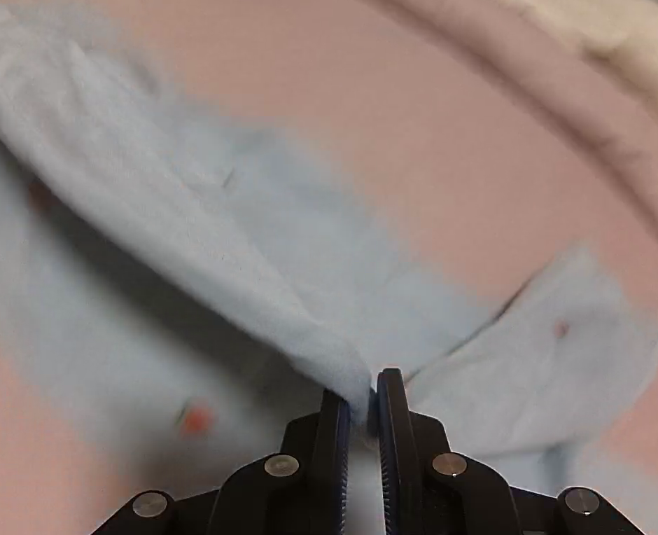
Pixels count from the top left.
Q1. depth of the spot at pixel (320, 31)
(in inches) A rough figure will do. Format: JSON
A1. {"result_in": 14}

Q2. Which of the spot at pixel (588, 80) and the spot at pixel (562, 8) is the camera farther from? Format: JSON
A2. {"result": "spot at pixel (562, 8)"}

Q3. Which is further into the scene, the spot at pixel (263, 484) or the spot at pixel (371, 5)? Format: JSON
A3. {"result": "spot at pixel (371, 5)"}

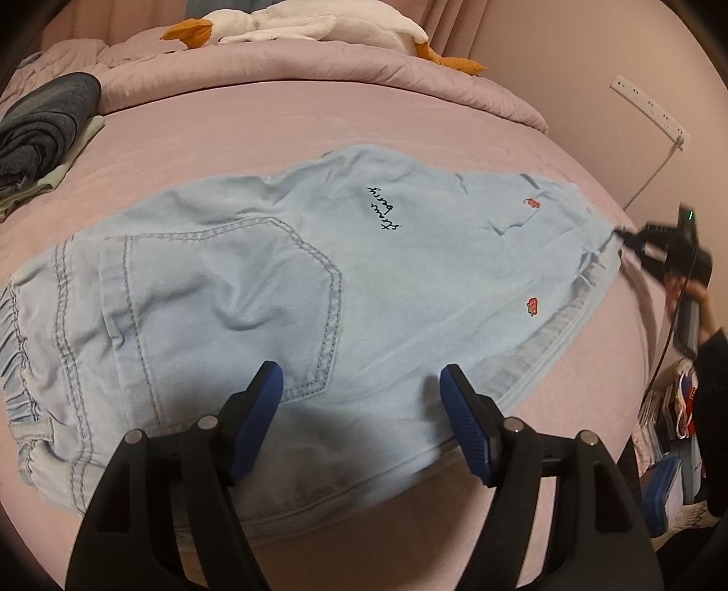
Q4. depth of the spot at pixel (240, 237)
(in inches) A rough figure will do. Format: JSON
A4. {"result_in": 5}

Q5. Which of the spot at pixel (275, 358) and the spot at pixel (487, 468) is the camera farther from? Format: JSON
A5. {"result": "spot at pixel (275, 358)"}

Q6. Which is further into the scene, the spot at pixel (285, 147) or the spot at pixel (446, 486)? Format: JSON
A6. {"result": "spot at pixel (285, 147)"}

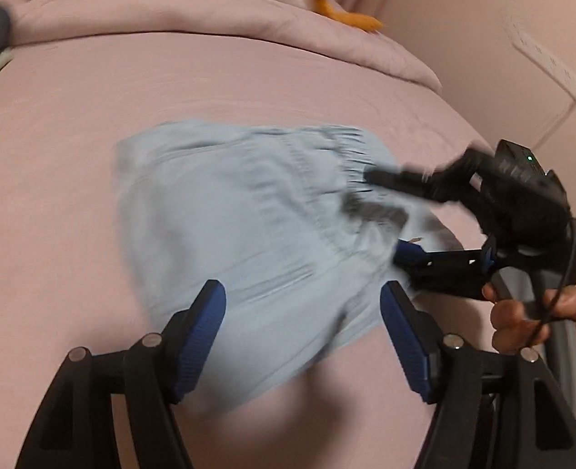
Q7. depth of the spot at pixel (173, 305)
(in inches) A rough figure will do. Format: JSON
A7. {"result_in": 6}

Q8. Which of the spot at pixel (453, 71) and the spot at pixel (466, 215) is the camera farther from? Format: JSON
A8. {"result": "spot at pixel (453, 71)"}

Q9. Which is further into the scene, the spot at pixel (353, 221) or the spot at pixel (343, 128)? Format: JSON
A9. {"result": "spot at pixel (343, 128)"}

